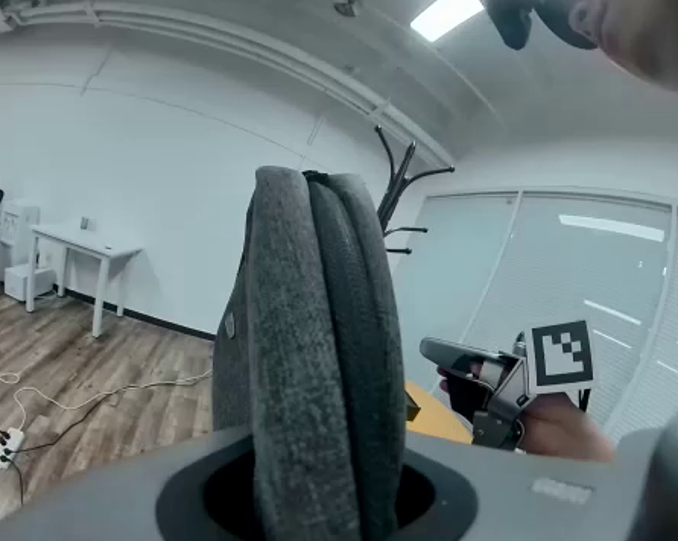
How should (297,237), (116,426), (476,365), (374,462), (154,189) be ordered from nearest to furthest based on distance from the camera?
(374,462), (297,237), (476,365), (116,426), (154,189)

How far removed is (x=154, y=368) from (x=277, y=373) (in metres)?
1.957

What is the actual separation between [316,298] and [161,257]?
92.13 inches

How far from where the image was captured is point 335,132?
7.403 feet

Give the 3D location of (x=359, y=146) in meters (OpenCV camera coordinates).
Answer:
(0.235, -1.318, 2.387)

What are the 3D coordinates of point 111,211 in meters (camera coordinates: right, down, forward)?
(-1.984, -0.630, 1.498)

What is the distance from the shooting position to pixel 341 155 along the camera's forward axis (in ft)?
7.631

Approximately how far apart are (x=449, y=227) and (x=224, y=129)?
2.198 metres

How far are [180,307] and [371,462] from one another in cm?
243.9

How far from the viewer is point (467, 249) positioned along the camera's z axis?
1.819 m

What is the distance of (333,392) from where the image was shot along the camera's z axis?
0.206 feet

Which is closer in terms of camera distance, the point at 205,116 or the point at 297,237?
the point at 297,237

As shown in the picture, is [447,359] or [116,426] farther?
[116,426]

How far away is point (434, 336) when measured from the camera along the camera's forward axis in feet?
5.770

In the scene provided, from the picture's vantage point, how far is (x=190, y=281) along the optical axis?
192.2 centimetres

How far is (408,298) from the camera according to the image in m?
2.163

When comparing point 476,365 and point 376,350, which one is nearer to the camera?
point 376,350

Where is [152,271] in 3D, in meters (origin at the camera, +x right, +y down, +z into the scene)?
(-1.718, -0.057, 1.751)

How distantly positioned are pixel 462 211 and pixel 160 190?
2.669 meters

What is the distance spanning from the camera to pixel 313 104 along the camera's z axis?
2114 millimetres

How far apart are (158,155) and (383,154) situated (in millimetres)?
2233

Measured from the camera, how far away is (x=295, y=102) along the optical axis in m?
2.040

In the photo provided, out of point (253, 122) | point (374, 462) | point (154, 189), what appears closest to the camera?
point (374, 462)
